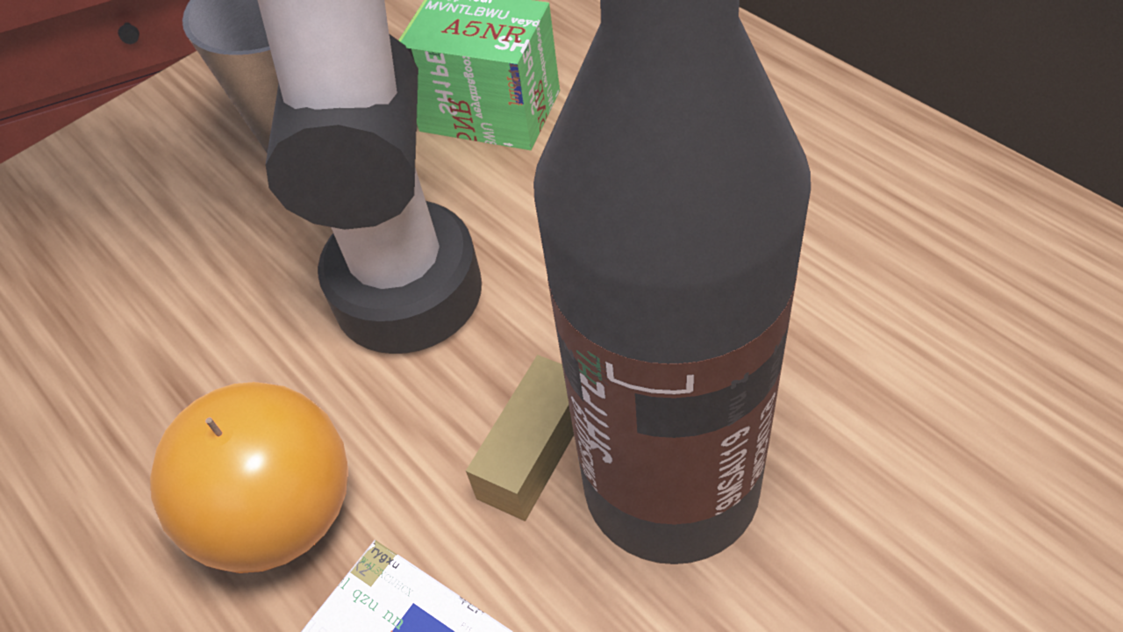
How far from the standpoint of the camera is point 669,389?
0.28m

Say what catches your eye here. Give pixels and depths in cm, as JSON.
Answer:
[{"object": "box", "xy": [484, 69], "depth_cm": 50.2}]

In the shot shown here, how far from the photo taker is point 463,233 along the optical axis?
464 mm

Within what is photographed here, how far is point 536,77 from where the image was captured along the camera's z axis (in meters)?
0.52

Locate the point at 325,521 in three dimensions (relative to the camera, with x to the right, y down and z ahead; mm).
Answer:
(-94, 82, 384)

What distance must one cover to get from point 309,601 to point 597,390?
0.587 ft

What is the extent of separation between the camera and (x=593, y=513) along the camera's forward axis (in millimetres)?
401

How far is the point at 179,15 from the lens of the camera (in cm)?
137.1

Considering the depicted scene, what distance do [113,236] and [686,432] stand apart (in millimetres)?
376

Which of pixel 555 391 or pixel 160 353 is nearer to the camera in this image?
pixel 555 391

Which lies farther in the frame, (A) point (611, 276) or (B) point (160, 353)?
(B) point (160, 353)

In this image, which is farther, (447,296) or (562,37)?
(562,37)

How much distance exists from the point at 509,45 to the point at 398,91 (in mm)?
133

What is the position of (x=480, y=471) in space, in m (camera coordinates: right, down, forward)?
(-0.033, 0.064, 0.396)

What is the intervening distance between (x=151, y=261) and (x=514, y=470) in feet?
0.84

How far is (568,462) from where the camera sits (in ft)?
1.39

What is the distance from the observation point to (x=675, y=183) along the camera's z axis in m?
0.23

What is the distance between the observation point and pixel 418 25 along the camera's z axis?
0.52 m
